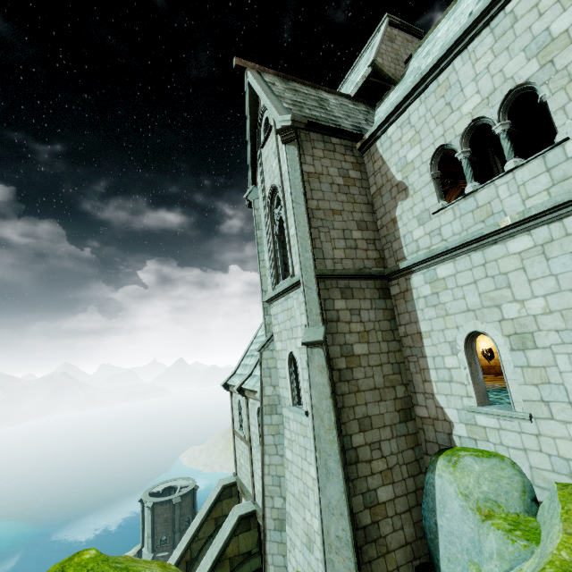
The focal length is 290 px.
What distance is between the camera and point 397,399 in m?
8.98

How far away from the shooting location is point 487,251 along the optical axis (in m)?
7.05

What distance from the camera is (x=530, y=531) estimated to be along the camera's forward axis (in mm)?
5414

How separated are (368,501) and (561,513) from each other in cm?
409

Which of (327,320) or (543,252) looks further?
(327,320)

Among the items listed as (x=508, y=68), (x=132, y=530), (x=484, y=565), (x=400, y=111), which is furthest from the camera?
(x=132, y=530)

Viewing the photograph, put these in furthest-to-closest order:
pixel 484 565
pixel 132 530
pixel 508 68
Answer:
pixel 132 530 > pixel 508 68 > pixel 484 565

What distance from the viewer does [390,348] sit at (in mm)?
9367

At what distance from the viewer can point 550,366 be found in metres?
5.95

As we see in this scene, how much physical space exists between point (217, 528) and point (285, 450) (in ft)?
35.5

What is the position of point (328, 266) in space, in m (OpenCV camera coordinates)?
(1.36, -0.62, 9.18)

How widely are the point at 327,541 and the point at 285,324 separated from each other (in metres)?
6.14

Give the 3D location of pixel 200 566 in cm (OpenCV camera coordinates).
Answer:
(-400, 1314, 1341)

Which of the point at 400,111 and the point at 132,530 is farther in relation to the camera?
the point at 132,530

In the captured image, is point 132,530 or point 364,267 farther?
point 132,530

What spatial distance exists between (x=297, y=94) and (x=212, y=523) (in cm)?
2332

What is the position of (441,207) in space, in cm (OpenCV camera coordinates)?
(444, -224, 820)

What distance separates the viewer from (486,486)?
6.49 meters

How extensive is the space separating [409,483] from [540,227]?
7487 mm

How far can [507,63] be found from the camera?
6.61 m

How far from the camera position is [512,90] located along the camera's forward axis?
6.57m

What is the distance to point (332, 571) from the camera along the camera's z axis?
6691mm

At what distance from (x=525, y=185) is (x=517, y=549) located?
7159mm
